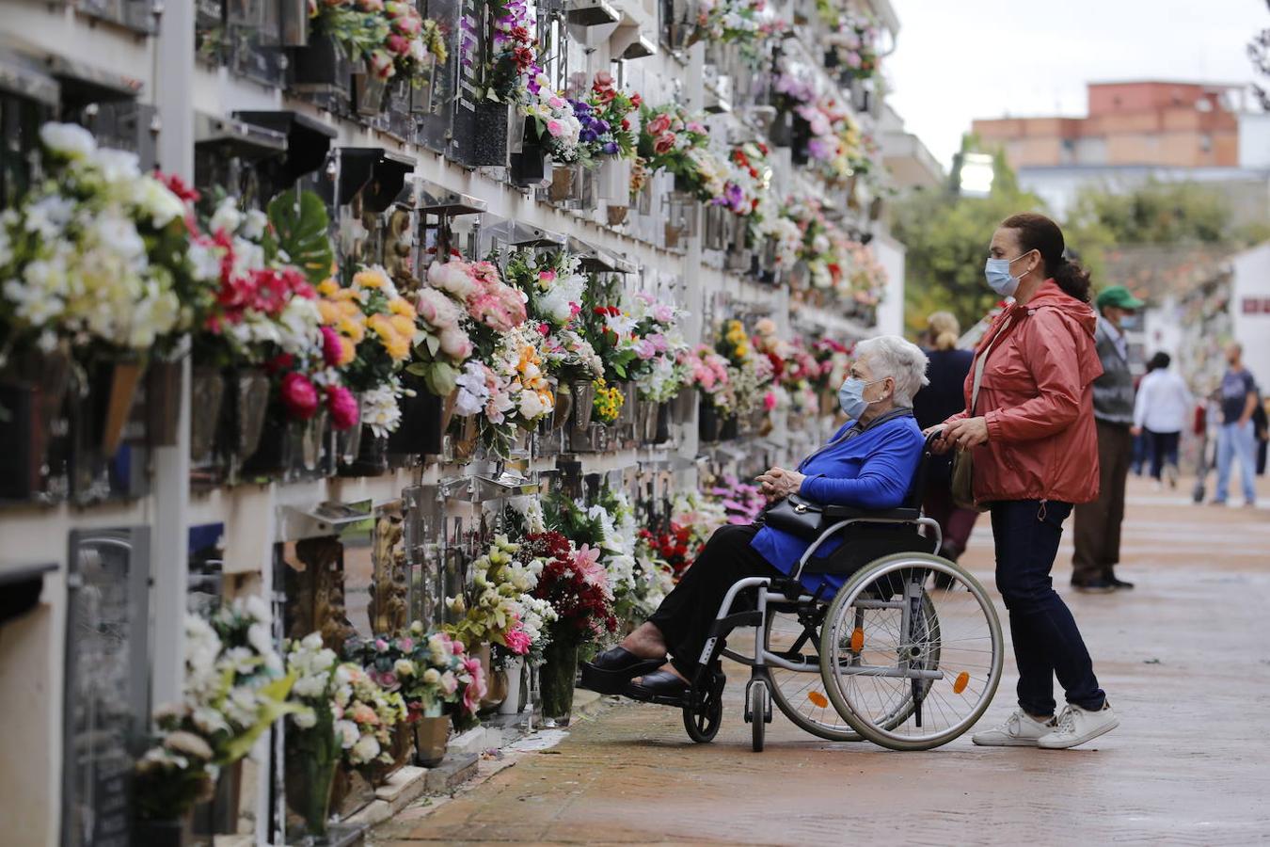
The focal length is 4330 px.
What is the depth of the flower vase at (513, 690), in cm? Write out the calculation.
Opposite edges: (516, 658), (509, 715)
Physical span ~ 22.9 cm
Span in the image = sqrt((516 - 509)**2 + (715 - 658)**2) = 57 px
Depth = focal length * physical span / span in the image = 4330 * 22.9 / 57 = 1739.6 cm
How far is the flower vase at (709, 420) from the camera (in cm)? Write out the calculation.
Opposite edges: (706, 399), (705, 442)
Physical span ~ 28.1 cm
Span in the image = sqrt((706 - 705)**2 + (442 - 399)**2) = 43 px
Depth = focal length * physical span / span in the image = 4330 * 28.1 / 43 = 2829.6 cm
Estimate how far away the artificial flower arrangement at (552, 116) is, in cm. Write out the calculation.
Opposite edges: (530, 73), (575, 161)
Physical span ~ 42.2 cm
Span in the image = sqrt((575 - 530)**2 + (161 - 73)**2) = 99 px
Depth = focal length * physical span / span in the image = 4330 * 42.2 / 99 = 1845.7 cm
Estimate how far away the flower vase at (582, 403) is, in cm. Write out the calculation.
Opposite edges: (584, 381), (580, 430)
Physical span ~ 22.6 cm
Span in the image = sqrt((584 - 580)**2 + (430 - 381)**2) = 49 px
Depth = focal length * physical span / span in the image = 4330 * 22.6 / 49 = 1997.1 cm
